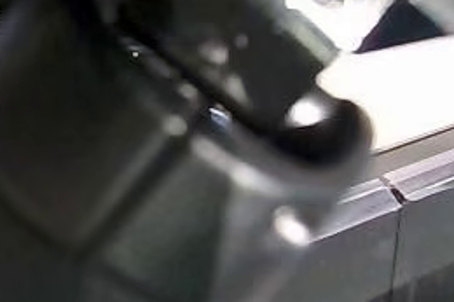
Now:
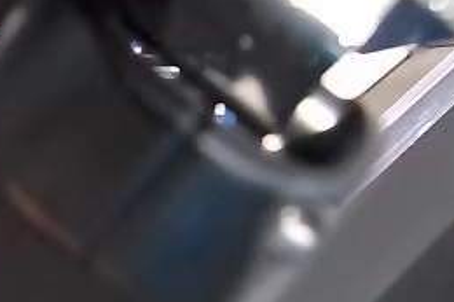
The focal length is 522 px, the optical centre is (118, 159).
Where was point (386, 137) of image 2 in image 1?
hidden
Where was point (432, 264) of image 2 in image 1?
out of view
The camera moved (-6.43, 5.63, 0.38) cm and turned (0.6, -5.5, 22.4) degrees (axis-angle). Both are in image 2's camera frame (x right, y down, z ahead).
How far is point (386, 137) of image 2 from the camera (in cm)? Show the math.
Match in image 1: hidden, so can't triangulate
Depth by eye ≈ 62.0 cm
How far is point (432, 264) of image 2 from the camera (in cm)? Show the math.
Match in image 1: out of view, so can't triangulate
Depth by eye ≈ 63.7 cm
